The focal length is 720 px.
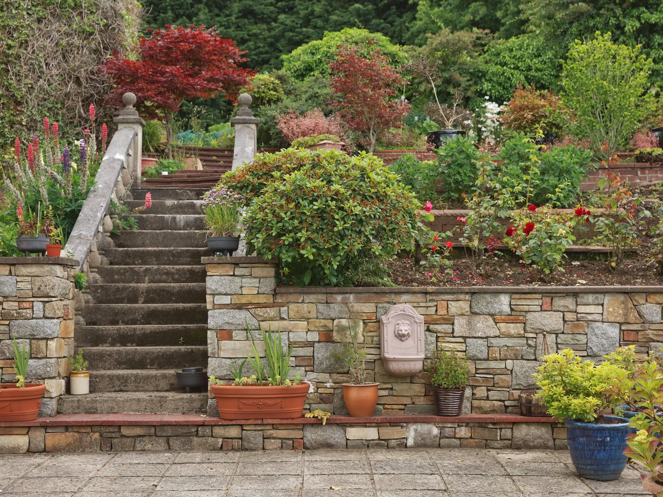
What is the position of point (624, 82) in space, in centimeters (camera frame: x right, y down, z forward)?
(403, -229, 991)

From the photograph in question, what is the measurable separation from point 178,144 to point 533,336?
7.76 metres

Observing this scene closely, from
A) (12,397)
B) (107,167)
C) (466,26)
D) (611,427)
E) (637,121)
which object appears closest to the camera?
(611,427)

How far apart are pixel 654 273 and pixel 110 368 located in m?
5.13

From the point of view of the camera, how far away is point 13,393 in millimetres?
5615

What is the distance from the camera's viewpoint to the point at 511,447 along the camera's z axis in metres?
5.79

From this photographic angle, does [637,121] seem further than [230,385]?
Yes

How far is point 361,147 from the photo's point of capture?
1212cm

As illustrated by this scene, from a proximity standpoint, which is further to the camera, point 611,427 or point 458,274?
point 458,274

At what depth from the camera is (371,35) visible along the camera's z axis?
19584 millimetres

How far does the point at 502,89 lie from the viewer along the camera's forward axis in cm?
1730

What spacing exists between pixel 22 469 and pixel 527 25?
17654mm

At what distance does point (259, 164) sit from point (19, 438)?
296 centimetres

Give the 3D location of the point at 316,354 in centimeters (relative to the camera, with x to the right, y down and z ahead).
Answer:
(-13, 88, 598)

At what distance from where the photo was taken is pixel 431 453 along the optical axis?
557cm

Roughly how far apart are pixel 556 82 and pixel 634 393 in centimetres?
1403

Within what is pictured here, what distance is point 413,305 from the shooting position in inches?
235

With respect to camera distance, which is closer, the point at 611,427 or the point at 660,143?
the point at 611,427

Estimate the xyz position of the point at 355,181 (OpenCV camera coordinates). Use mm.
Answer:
(195, -552, 5905)

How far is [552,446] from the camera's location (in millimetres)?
5779

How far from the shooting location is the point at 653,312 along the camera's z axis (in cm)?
602

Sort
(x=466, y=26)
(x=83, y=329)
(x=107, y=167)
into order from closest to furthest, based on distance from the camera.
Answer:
(x=83, y=329) < (x=107, y=167) < (x=466, y=26)

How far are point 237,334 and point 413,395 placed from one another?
5.08 ft
